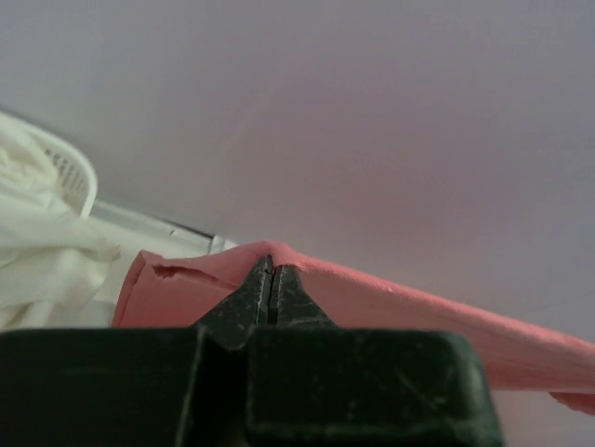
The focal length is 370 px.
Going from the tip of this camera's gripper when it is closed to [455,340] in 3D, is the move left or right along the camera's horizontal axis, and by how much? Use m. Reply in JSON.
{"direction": "right", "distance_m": 0.021}

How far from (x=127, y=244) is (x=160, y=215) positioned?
90 millimetres

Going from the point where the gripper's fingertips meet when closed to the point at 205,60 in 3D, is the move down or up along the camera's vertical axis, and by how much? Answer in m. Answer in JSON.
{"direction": "up", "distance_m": 0.203}

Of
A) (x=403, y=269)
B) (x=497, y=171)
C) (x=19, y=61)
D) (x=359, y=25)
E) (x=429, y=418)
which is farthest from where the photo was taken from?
(x=403, y=269)

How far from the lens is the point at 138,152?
0.516m

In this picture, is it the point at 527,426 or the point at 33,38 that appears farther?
the point at 527,426

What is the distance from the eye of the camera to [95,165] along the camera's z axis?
53.6 centimetres

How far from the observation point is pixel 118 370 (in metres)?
0.032

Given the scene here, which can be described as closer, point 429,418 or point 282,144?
point 429,418

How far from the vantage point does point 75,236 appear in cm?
41.5

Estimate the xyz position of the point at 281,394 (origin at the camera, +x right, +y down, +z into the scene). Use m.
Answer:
(-0.001, 0.014, 0.032)

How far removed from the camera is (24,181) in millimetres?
441

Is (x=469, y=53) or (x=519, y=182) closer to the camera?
(x=469, y=53)

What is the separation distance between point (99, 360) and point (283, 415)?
17 millimetres

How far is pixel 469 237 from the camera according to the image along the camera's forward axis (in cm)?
65.0

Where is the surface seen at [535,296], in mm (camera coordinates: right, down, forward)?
(544, 155, 804)

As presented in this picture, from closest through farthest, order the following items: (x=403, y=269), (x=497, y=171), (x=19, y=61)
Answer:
(x=19, y=61) < (x=497, y=171) < (x=403, y=269)

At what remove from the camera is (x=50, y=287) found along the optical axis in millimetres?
386

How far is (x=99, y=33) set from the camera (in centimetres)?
38.2

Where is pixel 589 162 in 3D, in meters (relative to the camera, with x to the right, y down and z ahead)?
(0.417, -0.090, 0.503)

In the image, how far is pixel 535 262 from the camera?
0.702 metres

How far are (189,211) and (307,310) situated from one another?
0.564 metres

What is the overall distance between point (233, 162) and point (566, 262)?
65.8cm

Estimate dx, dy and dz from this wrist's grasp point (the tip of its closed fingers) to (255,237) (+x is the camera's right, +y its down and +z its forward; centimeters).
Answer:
(-6.0, 0.2, 53.1)

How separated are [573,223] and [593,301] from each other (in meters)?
0.296

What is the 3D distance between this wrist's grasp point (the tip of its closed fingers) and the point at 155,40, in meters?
0.349

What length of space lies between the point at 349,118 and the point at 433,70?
11.0cm
